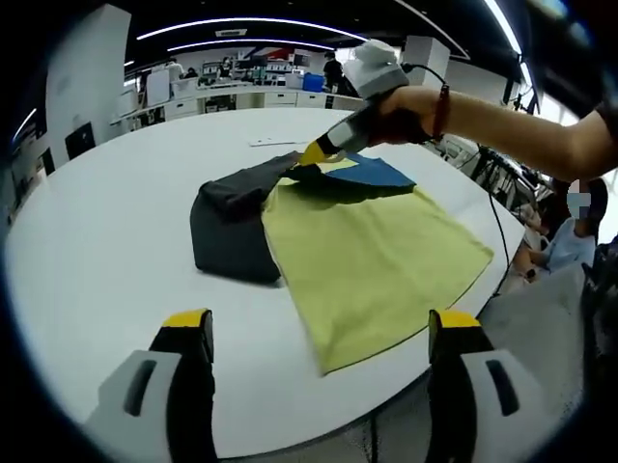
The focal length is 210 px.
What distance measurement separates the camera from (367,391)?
0.136 m

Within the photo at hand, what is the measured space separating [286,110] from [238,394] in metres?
1.089

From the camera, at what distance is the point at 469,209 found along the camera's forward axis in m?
0.417

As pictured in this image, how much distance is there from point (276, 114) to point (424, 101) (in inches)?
32.22

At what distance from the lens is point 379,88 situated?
7.26 inches

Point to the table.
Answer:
(116, 241)

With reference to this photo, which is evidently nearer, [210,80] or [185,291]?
[185,291]

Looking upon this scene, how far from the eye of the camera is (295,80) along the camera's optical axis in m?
2.262

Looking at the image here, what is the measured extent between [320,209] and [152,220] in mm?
284

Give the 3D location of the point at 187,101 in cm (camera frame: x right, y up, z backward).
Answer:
(-138.3, 134.4, -151.5)

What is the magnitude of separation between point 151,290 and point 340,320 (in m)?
0.219

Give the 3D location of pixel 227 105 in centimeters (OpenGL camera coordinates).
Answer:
(-206.7, 279.7, -369.0)

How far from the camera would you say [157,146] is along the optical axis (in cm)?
50.0

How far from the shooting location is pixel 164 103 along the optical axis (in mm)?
1379

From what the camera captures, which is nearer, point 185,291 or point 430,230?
point 185,291

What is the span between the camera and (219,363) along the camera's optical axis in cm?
13.7

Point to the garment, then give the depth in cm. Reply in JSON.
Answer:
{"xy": [372, 256], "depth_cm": 26.1}

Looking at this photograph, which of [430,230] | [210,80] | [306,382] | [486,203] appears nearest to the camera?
[306,382]

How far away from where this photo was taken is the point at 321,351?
6.39 inches
